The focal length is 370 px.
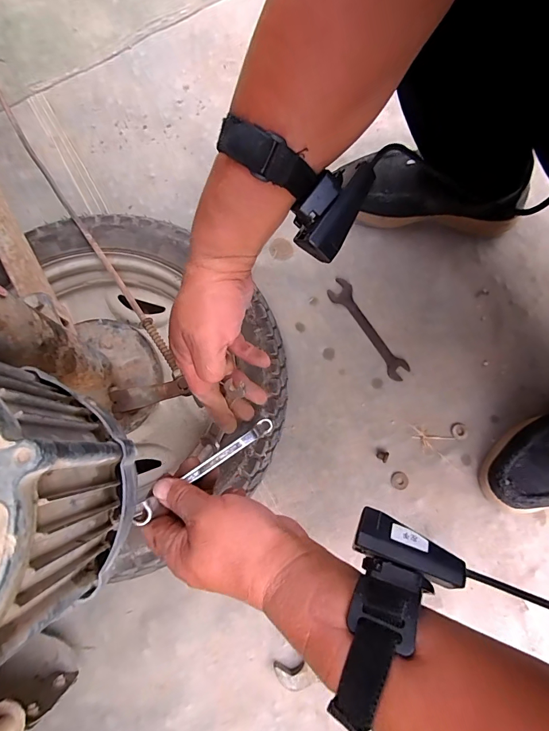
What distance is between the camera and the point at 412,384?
50.4 cm

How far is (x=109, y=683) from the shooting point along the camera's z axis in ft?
1.463

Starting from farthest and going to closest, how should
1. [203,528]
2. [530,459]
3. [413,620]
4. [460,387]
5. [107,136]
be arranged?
[107,136]
[460,387]
[530,459]
[203,528]
[413,620]

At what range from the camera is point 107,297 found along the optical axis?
496 mm

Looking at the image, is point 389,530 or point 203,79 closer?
point 389,530

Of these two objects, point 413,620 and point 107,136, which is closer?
point 413,620

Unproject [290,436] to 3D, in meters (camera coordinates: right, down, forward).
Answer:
(0.022, 0.097, 0.503)

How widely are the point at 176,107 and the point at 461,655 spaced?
29.19 inches

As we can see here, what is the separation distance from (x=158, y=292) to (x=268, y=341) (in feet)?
0.556

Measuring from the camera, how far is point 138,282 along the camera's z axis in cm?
49.0

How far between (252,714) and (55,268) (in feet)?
1.948

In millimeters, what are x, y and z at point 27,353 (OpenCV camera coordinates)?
(-173, -9, 258)

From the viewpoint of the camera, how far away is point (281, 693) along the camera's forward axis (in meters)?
0.445

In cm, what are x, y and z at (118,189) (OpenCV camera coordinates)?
(-23.8, -26.8, 56.2)

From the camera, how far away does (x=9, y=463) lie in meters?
0.124

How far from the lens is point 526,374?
0.502 meters

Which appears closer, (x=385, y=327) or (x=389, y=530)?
(x=389, y=530)

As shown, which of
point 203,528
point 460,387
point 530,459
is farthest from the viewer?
point 460,387

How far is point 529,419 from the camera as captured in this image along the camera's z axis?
48.5cm

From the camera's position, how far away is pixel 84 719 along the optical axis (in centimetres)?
43.9

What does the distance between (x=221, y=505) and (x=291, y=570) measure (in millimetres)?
62

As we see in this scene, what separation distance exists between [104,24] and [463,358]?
31.47 inches

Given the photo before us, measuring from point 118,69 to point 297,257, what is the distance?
44.9cm
